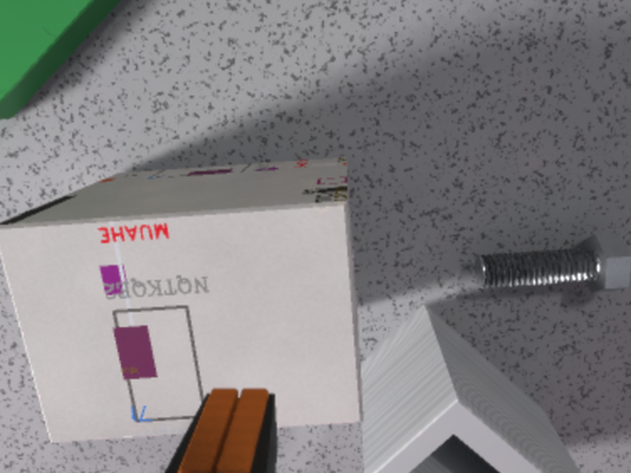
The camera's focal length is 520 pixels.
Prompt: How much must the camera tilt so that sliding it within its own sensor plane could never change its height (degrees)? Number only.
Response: 17

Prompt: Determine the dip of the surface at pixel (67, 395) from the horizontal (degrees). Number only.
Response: 0

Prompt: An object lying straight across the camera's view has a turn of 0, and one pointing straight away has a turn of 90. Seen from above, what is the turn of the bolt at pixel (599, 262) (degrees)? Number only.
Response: 5

